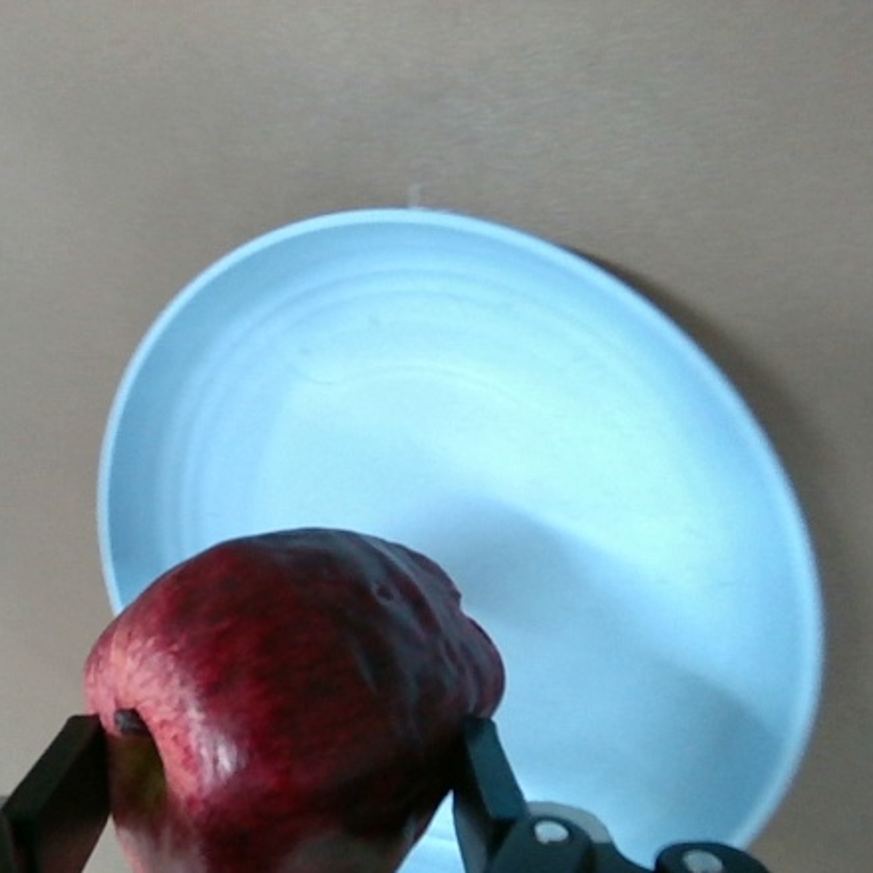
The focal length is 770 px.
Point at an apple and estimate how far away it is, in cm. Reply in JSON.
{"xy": [285, 691], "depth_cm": 12.8}
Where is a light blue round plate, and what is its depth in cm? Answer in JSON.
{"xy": [434, 382], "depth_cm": 20.2}
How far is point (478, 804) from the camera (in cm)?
12.7
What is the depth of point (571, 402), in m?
0.184
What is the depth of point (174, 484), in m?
0.246
